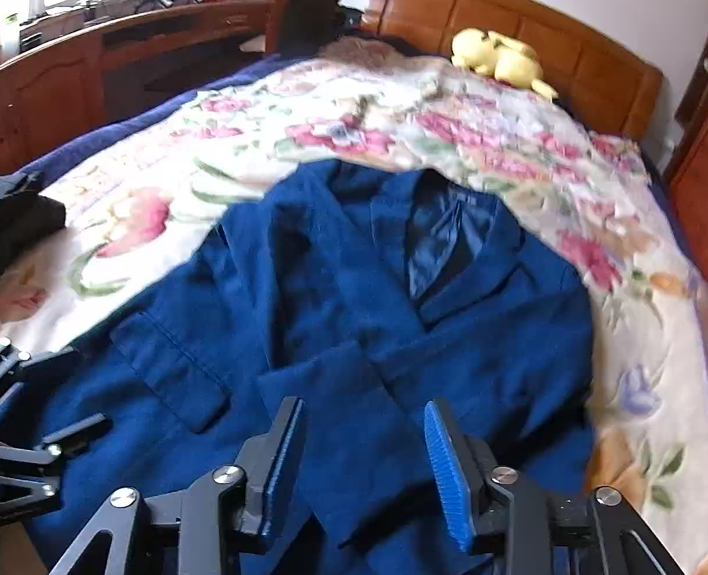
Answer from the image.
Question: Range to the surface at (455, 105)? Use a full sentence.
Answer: From the lens, the surface at (455, 105) is about 0.983 m away.

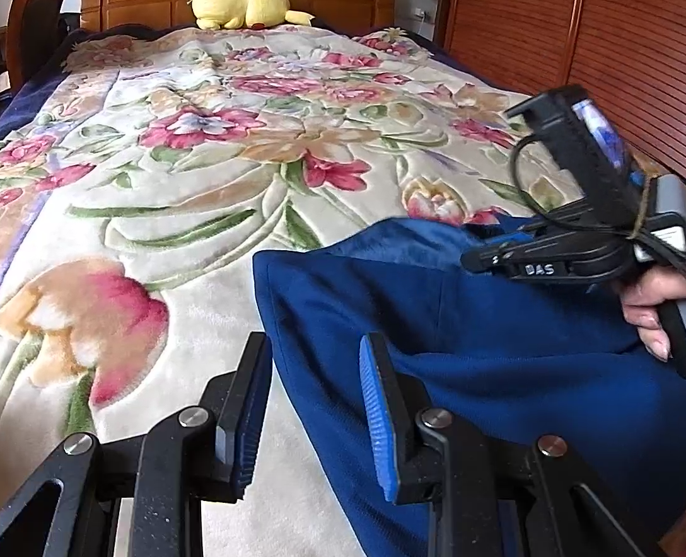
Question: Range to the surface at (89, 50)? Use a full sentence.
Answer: From the lens, the surface at (89, 50) is about 0.936 m away.

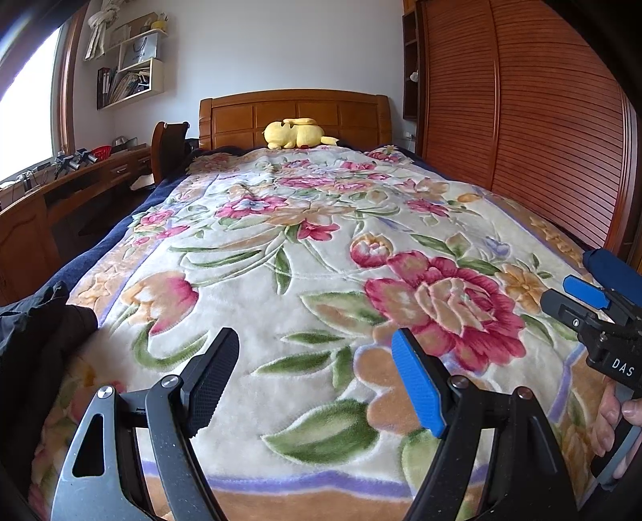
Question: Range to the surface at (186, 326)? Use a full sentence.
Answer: From the lens, the surface at (186, 326) is about 0.279 m away.

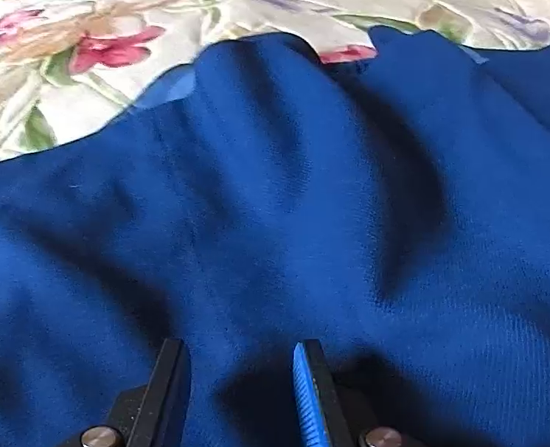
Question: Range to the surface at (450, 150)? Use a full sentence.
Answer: From the lens, the surface at (450, 150) is about 0.198 m away.

